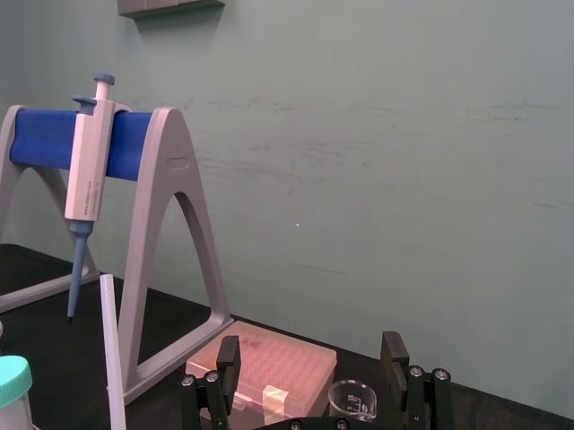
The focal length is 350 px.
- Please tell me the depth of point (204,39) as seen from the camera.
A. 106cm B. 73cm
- B. 73cm
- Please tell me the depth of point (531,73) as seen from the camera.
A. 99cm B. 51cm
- B. 51cm
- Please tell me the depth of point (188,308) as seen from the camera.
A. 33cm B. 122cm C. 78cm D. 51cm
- D. 51cm
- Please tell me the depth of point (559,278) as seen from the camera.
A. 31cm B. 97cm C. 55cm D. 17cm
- C. 55cm
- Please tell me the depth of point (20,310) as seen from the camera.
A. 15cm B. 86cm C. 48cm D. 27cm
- C. 48cm
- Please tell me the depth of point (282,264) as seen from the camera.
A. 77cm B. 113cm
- A. 77cm
